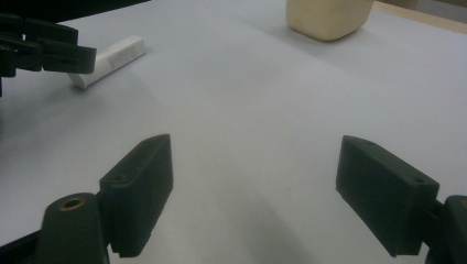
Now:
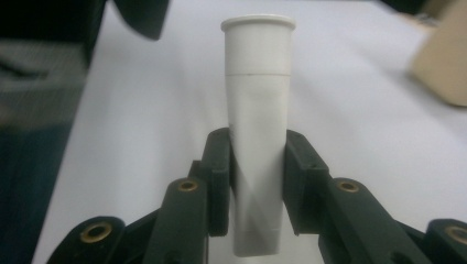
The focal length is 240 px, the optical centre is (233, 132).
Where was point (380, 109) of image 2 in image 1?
[268, 67]
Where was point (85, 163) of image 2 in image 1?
out of view
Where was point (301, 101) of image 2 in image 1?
[194, 86]
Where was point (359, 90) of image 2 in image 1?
[247, 57]
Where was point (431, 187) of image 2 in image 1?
[319, 117]
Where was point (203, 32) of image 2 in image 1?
hidden
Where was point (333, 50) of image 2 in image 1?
[218, 29]
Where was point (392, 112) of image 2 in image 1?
[279, 66]
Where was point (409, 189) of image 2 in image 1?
[301, 126]
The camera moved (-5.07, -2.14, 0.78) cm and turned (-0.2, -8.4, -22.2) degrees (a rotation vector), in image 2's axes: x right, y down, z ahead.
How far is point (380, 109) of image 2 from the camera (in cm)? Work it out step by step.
Match in image 1: (268, 67)
Lens distortion: small
Without the rotation = (268, 67) rotated by (0.2, 8.4, 22.2) degrees = (328, 89)
Parallax in x = 328 - 380 = -52 px
Pixels from centre = 328 - 233 = 95 px
Depth = (focal length × move right - pixels from centre × move ahead) / parallax = (240 × (-5.07) - 95 × 0.78) / (-52) = (-1216.8 - 74.1) / (-52) = -1290.9 / (-52) = 24.8 cm
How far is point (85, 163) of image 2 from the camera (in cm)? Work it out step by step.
Match in image 1: out of view, so can't triangulate
Estimated depth ≈ 16.2 cm
